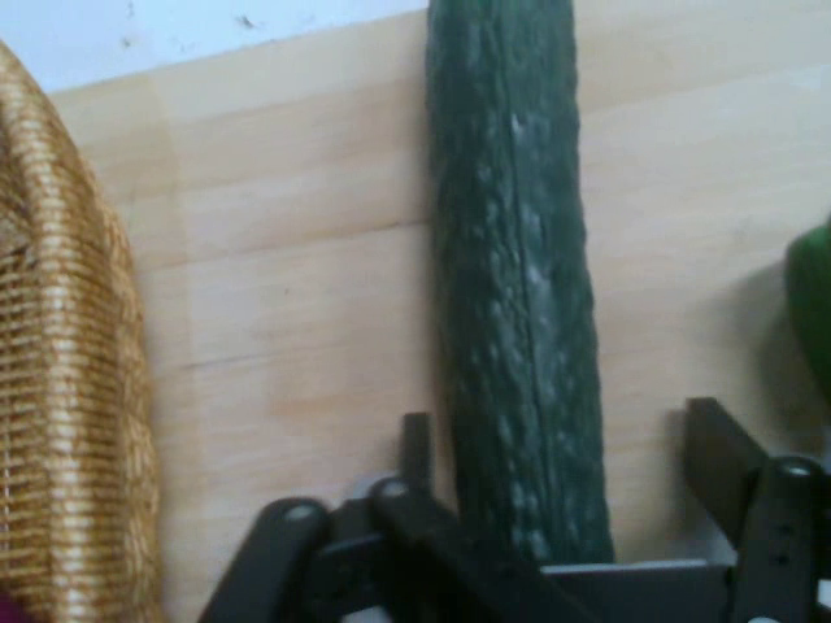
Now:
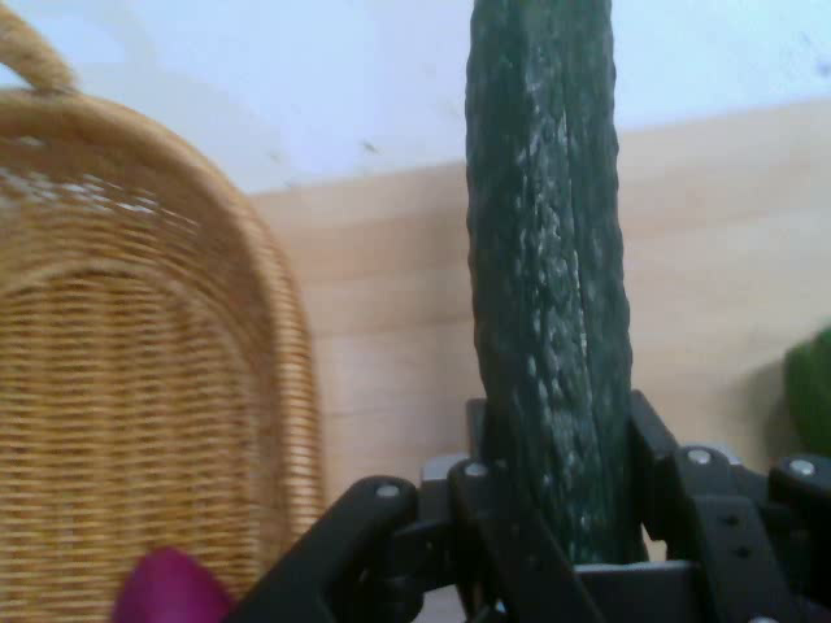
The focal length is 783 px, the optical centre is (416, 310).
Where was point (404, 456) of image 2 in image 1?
[279, 416]
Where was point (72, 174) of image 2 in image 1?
out of view
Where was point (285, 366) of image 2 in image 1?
[50, 288]
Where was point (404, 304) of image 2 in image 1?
[278, 215]
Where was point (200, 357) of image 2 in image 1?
[10, 298]
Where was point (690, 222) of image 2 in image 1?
[653, 85]
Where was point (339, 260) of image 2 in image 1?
[192, 162]
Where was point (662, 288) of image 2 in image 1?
[618, 175]
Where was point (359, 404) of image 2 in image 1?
[219, 350]
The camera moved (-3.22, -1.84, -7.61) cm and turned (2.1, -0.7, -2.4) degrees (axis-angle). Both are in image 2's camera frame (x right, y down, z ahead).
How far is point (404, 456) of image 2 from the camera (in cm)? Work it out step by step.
In image 1: (279, 416)
Lens distortion: small
Without the rotation = (279, 416) rotated by (-2.1, 0.7, 2.4) degrees = (283, 439)
Disparity in x = 283 - 404 = -121 px
Pixels from centre = 283 - 416 = -133 px
Depth = (focal length · move right - pixels from centre · move ahead) / disparity = (783 · (-3.22) - (-133) · (-7.61)) / (-121) = (-2521.26 - 1012.13) / (-121) = -3533.39 / (-121) = 29.2 cm
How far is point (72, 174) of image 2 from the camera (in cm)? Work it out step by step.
In image 1: out of view, so can't triangulate
Depth by eye ≈ 31.8 cm
